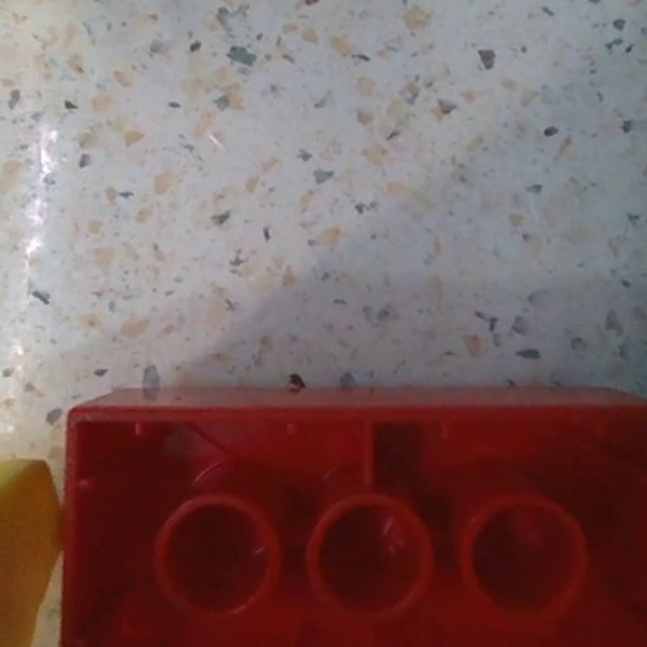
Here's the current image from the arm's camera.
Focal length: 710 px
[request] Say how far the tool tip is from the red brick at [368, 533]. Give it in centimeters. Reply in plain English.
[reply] The separation between the fingertips and the red brick at [368, 533] measures 1.4 cm.
